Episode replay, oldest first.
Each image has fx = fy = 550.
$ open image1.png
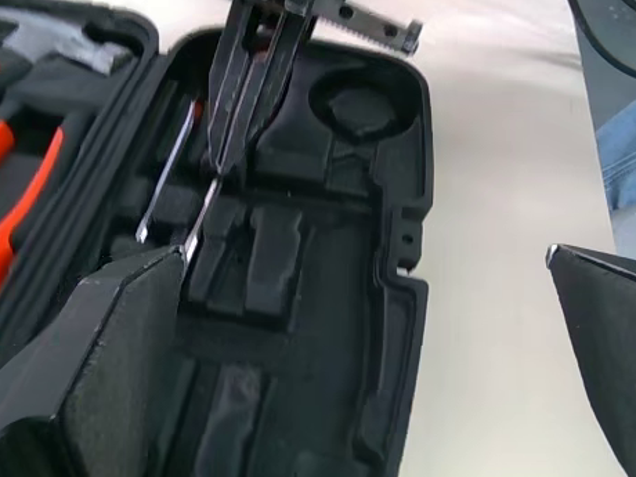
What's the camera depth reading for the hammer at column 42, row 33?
0.296 m
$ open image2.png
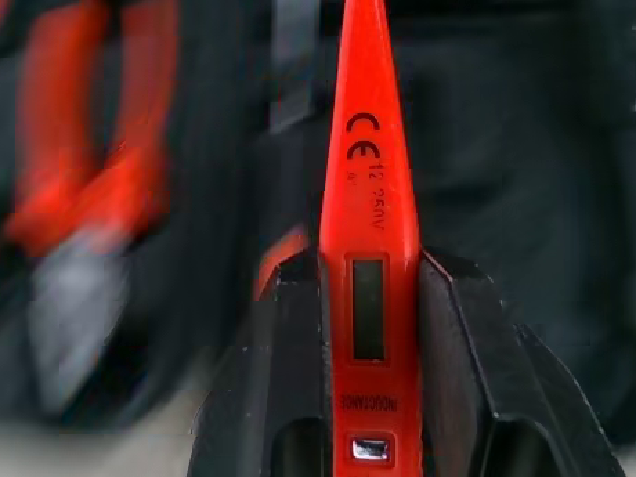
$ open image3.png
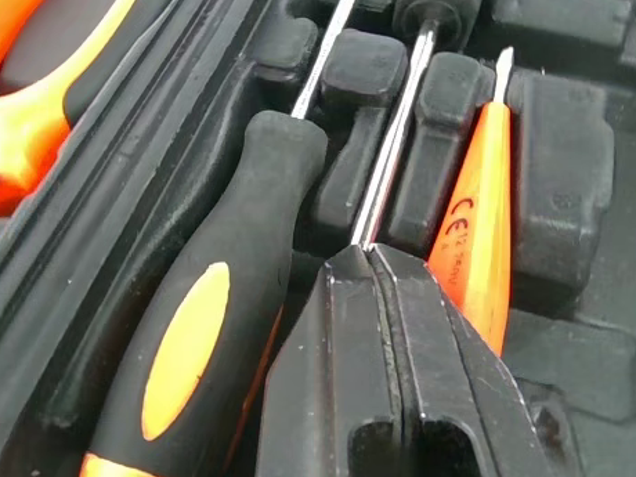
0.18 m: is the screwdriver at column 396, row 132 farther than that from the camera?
No
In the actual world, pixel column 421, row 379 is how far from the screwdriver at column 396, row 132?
0.060 m
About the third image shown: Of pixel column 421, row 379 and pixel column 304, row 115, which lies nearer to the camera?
Pixel column 421, row 379
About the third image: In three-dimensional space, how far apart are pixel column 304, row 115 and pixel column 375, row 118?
0.016 m
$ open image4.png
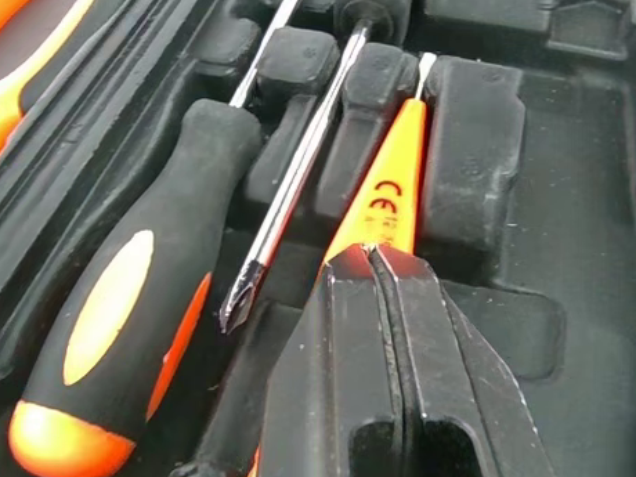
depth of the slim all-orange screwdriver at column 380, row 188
0.115 m
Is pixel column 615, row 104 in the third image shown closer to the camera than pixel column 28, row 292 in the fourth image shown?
No
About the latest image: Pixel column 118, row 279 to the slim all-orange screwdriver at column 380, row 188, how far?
0.055 m
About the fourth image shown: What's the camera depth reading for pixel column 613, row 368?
0.107 m
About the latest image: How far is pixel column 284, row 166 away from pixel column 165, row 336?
0.045 m
